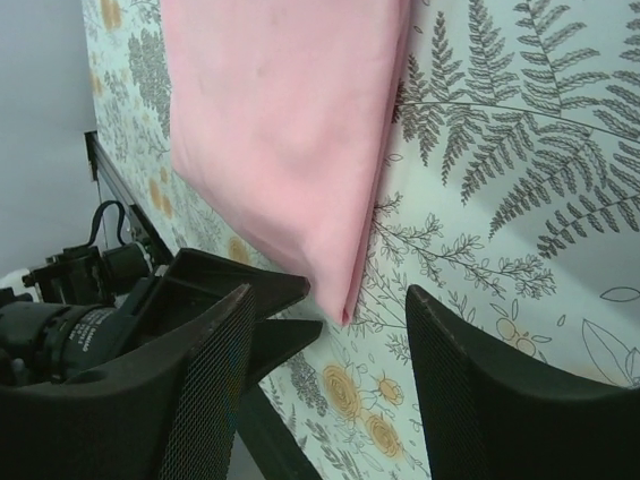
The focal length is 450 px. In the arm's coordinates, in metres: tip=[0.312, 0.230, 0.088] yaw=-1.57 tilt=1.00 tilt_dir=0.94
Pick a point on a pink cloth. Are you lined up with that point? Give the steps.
Pink cloth: at (283, 48)
Where the gripper would land if it went straight down: (466, 244)
Offset right in the image ≈ -0.113 m
Offset up in the image ≈ 0.083 m
Image right, in the arm's axes = (cos(yaw), sin(yaw)) = (cos(-1.57), sin(-1.57)) = (0.001, -1.000)
Image up, in the arm's axes = (-sin(yaw), cos(yaw)) = (1.000, 0.001)
Move = offset right × image right + offset up × image up = -0.113 × (0.001, -1.000) + 0.083 × (1.000, 0.001) = (0.083, 0.113) m
New position = tip + move = (0.312, 0.230) + (0.083, 0.113) = (0.395, 0.343) m
Distance to move = √(0.083² + 0.113²) = 0.140 m
Lined up (within 0.02 m)? 0.140 ≥ 0.02, so no
